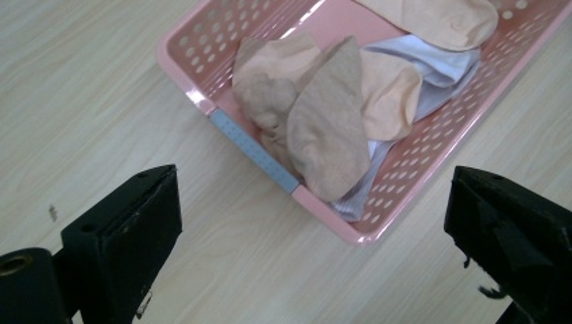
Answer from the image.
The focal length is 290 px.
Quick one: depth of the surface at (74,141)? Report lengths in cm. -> 28.1 centimeters
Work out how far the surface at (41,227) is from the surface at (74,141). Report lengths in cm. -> 8.6 centimeters
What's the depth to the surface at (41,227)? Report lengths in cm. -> 27.2 centimeters
